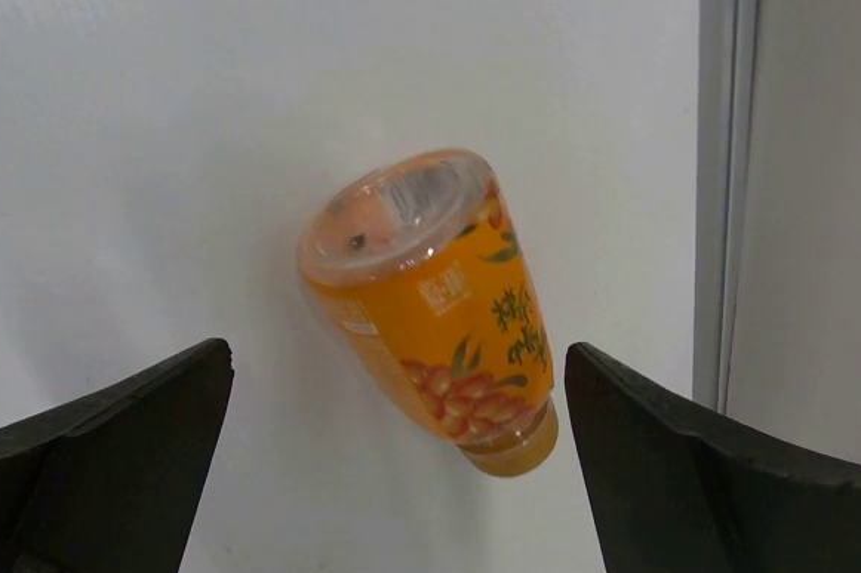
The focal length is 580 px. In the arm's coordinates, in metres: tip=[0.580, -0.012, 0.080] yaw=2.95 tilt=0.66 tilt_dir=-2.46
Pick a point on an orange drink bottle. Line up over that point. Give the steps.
Orange drink bottle: pixel (427, 305)
Where the gripper would land: (384, 342)
Error right in the image ≈ 0.009 m
Error up in the image ≈ 0.012 m
Image right, in the arm's axes = (cos(yaw), sin(yaw)) = (cos(2.95), sin(2.95)) = (-0.982, 0.190)
Image up, in the arm's axes = (-sin(yaw), cos(yaw)) = (-0.190, -0.982)
Move = error right · image right + error up · image up = 0.009 · (-0.982, 0.190) + 0.012 · (-0.190, -0.982) = (-0.011, -0.010) m
Target = tip + move = (0.580, -0.012) + (-0.011, -0.010) = (0.569, -0.022) m
Length of the move = √((-0.011)² + (-0.010)²) = 0.015 m
Lined up to begin with (within 0.02 m)? 0.015 < 0.02, so yes
